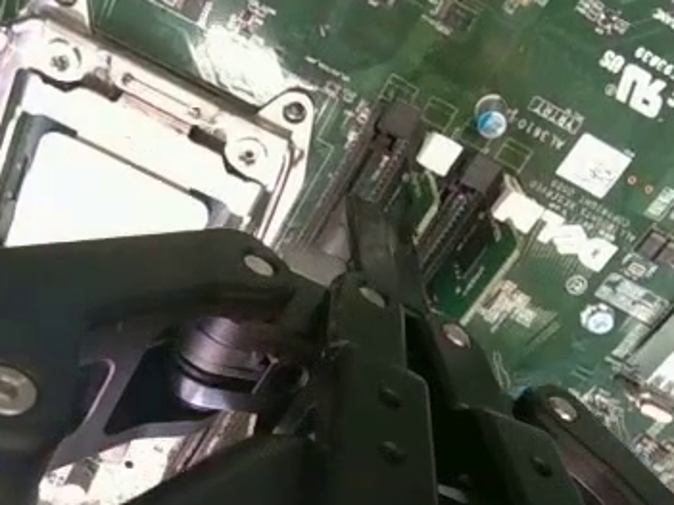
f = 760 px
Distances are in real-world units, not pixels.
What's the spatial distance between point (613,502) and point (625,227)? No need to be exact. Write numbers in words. Nine centimetres
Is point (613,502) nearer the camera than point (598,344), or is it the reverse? Point (613,502)
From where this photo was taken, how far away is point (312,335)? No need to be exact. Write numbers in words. Twelve centimetres
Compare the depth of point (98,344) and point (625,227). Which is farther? Point (625,227)
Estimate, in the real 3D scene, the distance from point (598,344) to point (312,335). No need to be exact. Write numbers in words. Eleven centimetres
